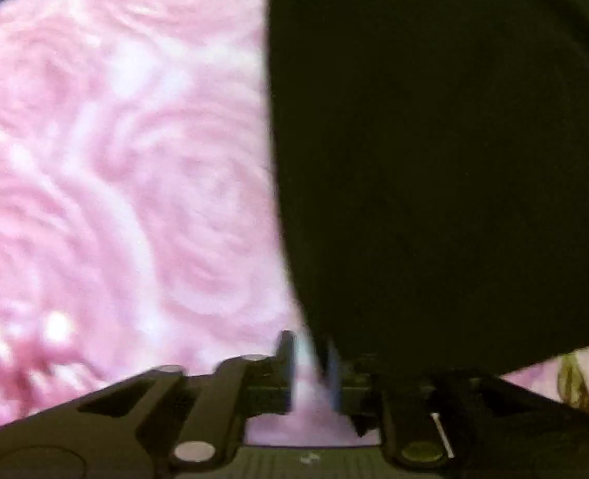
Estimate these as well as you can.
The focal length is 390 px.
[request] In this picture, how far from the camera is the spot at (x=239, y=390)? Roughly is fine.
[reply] 9 centimetres
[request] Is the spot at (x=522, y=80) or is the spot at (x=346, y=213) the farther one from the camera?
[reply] the spot at (x=522, y=80)
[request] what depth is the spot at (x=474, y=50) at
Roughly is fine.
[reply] 20 centimetres
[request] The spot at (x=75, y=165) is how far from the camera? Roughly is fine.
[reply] 15 centimetres
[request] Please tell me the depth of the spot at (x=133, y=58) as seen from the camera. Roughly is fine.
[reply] 17 centimetres
